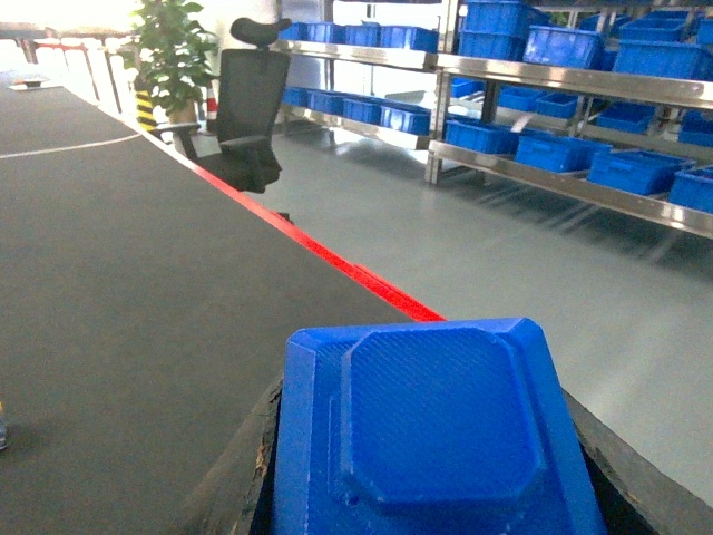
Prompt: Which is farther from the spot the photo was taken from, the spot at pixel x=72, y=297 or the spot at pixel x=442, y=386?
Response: the spot at pixel x=72, y=297

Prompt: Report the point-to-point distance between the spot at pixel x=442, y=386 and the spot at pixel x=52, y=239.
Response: 890 millimetres

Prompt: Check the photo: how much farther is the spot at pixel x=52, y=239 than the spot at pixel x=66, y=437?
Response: 356 millimetres

